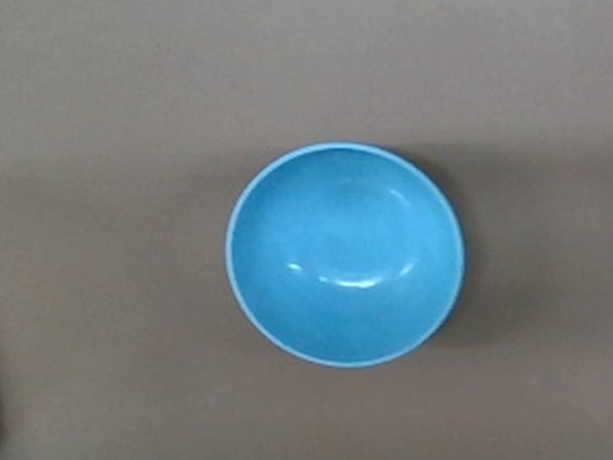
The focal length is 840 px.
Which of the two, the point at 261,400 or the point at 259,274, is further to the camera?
the point at 261,400

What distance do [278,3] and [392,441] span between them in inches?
11.68

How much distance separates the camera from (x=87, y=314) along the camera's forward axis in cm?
57.6

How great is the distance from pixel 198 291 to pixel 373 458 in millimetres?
165

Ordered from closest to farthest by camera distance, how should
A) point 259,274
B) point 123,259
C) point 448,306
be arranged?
point 448,306, point 259,274, point 123,259

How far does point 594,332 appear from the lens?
52.2cm

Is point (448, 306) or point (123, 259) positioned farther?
point (123, 259)

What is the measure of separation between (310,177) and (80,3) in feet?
0.549

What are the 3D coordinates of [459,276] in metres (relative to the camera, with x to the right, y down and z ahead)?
(0.089, 0.027, 0.478)

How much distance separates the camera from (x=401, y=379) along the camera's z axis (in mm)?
554

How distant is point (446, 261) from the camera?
496 millimetres

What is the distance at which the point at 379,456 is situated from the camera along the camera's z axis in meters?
0.574

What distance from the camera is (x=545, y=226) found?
0.507 m

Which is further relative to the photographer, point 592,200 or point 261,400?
point 261,400

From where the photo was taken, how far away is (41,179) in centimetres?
55.2

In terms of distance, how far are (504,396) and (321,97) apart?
0.755 ft

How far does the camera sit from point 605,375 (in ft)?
1.737

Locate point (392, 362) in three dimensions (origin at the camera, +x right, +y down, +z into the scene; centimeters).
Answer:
(5.8, 8.8, 55.2)

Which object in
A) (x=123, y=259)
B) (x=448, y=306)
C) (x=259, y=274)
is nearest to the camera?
(x=448, y=306)

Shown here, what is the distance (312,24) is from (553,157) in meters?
0.165

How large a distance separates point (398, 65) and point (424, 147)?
52mm

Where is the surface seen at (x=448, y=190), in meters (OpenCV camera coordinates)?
(0.089, -0.025, 0.511)

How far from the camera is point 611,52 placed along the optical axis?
0.470 meters
